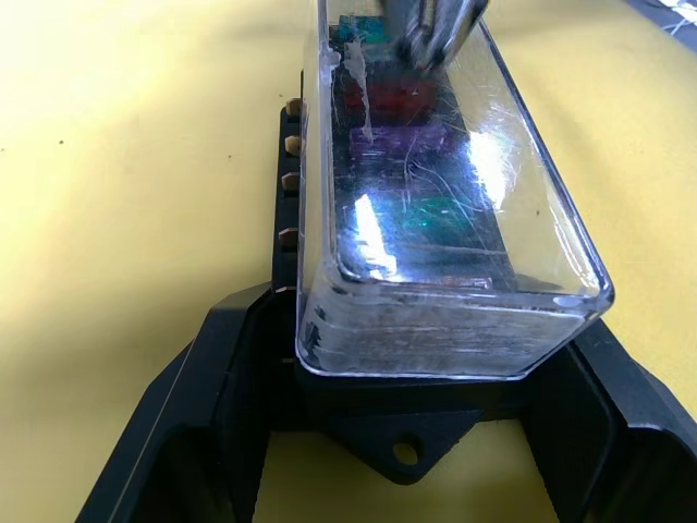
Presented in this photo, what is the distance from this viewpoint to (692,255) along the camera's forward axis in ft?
0.356

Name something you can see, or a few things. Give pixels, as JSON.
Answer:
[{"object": "clear cover", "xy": [478, 173]}]

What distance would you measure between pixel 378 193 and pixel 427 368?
0.095ft

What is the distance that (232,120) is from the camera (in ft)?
0.513

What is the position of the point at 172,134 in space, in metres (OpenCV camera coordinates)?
(-0.063, -0.046, 0.153)

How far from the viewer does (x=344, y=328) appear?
0.060 meters

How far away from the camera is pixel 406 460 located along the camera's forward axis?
0.250 ft

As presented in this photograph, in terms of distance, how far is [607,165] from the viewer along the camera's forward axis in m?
0.133

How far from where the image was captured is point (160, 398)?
60 millimetres

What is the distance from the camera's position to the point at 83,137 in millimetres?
156

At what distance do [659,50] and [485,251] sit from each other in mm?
179

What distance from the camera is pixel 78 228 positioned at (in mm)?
128

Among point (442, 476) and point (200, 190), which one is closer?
point (442, 476)

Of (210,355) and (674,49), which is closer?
(210,355)

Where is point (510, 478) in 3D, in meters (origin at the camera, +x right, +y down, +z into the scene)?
(0.032, 0.043, 0.085)

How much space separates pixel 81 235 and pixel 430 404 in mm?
111

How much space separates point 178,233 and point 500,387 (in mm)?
95

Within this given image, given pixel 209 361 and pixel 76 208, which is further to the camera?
pixel 76 208
